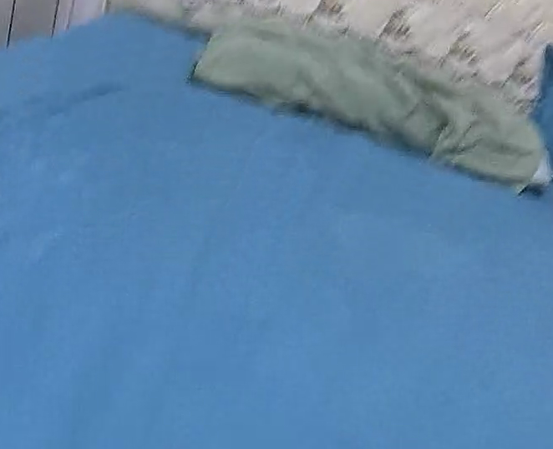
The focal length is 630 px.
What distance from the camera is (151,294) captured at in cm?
38.8

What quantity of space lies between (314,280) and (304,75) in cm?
60.9

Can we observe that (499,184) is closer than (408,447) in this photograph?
No

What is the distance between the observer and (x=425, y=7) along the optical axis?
4.284 feet

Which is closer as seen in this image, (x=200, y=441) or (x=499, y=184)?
(x=200, y=441)

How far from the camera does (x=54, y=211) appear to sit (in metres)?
0.45

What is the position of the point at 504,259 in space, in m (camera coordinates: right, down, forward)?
(0.264, 0.029, 0.687)

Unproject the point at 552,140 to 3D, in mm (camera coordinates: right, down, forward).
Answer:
(586, -205, 1229)

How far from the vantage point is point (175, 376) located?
1.061ft

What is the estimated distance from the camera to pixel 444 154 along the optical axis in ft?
3.29

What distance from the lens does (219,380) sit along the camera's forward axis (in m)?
0.33

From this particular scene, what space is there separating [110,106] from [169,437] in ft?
1.76

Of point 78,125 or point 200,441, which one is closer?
point 200,441

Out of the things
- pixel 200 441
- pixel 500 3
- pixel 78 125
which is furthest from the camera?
pixel 500 3

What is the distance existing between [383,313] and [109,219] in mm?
220

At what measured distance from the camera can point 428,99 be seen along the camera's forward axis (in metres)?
1.04

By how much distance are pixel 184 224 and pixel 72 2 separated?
1250mm

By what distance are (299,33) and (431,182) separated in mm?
399

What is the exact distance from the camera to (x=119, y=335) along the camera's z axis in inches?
13.44

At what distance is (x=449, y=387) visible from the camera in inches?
15.81

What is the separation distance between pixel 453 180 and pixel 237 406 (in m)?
0.69

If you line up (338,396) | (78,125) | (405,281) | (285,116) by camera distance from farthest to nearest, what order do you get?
(285,116) > (78,125) > (405,281) > (338,396)

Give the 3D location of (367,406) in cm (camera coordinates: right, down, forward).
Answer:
(5.6, 10.6, 35.4)
